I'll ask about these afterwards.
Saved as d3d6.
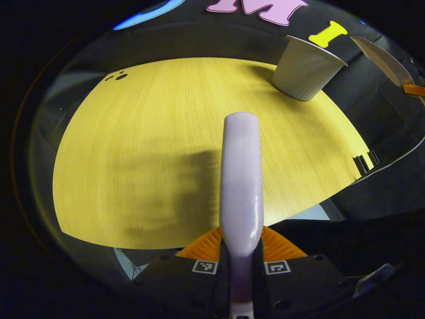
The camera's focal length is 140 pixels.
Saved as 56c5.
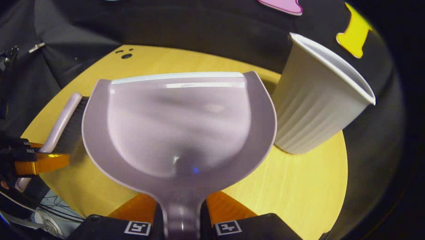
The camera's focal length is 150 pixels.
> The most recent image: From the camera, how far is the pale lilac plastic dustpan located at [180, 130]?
14.8 cm
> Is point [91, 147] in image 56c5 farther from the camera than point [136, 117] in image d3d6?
nope
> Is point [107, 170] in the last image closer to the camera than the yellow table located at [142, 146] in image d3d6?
yep
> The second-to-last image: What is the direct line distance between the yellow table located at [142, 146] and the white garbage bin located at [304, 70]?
47.1 cm
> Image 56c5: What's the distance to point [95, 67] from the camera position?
43.1 cm
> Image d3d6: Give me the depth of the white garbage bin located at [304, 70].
27.1 cm
